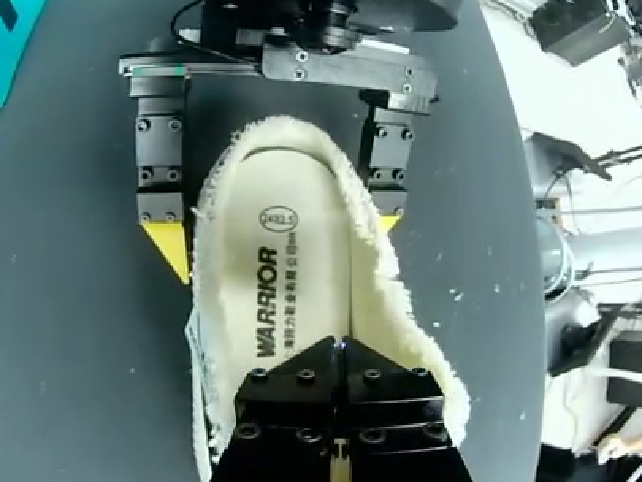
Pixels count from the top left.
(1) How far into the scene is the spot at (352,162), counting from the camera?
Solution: 0.198 m
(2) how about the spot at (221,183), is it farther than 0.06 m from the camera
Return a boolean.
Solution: True
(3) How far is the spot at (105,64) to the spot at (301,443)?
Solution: 0.218 m
